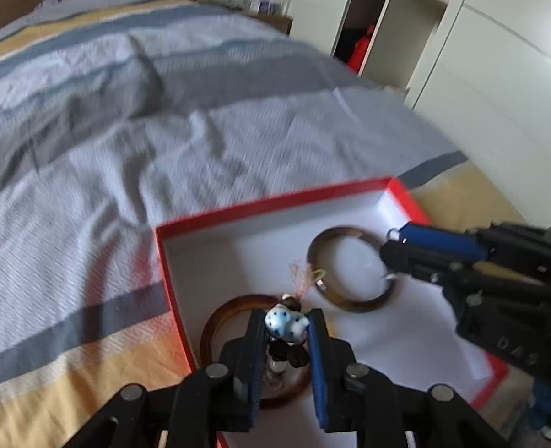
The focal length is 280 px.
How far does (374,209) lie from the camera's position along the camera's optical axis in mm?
258

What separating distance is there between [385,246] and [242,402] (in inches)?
4.60

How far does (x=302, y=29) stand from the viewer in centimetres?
134.3

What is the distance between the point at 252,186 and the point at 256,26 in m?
0.623

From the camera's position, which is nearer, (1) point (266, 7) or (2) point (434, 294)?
(2) point (434, 294)

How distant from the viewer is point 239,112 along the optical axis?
1.033 ft

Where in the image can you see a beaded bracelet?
(285,322)

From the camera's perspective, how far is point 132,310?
6.48 inches

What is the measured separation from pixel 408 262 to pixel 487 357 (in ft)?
0.445

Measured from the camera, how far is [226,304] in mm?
175

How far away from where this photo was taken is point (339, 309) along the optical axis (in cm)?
19.6

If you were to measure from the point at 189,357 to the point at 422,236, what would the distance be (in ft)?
0.502

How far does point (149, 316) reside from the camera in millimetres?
166

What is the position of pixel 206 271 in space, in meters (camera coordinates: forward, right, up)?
(0.194, -0.049, -0.033)

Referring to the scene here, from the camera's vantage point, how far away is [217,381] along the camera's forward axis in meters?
0.072

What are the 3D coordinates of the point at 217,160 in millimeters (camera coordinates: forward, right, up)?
(257, -55, 60)

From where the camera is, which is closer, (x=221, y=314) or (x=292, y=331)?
(x=292, y=331)

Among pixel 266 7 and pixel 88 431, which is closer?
pixel 88 431
